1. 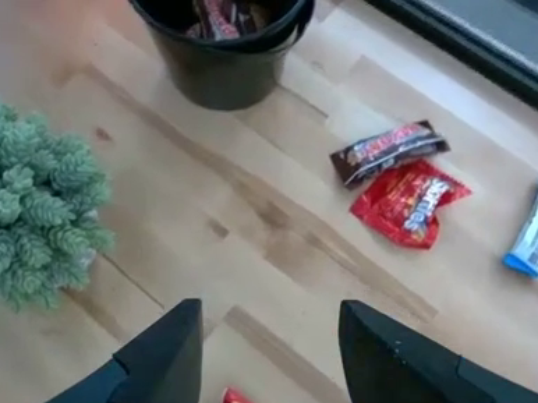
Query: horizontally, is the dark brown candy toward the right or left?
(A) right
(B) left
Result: A
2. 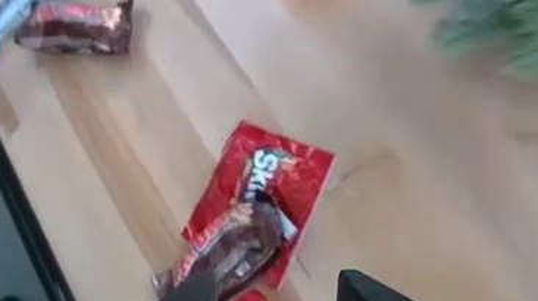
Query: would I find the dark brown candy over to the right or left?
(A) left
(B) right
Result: A
